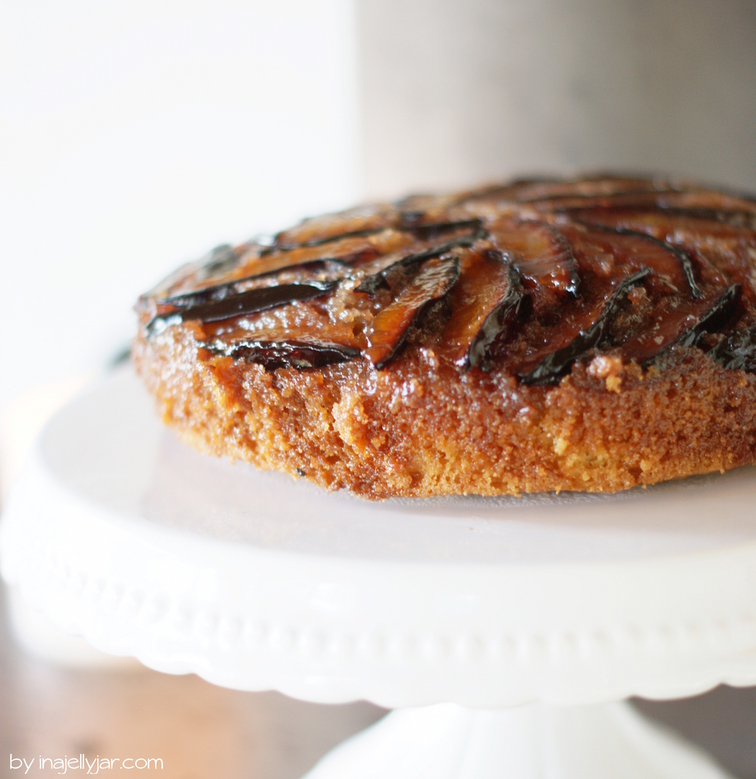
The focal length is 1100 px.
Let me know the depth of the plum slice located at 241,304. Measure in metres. ~0.271 m.
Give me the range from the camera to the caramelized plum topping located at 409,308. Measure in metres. ~0.256 m.
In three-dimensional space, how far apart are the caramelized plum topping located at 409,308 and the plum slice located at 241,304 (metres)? ~0.044 m.
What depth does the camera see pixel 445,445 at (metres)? ~0.257 m.
